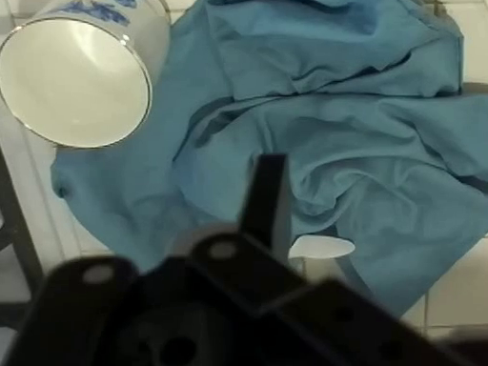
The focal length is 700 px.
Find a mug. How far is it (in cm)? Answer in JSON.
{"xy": [71, 70], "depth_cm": 41.3}
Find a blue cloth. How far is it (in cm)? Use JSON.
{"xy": [313, 70], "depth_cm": 50.8}
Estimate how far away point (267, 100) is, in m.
0.515
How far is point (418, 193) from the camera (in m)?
0.539
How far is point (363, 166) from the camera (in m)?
0.500
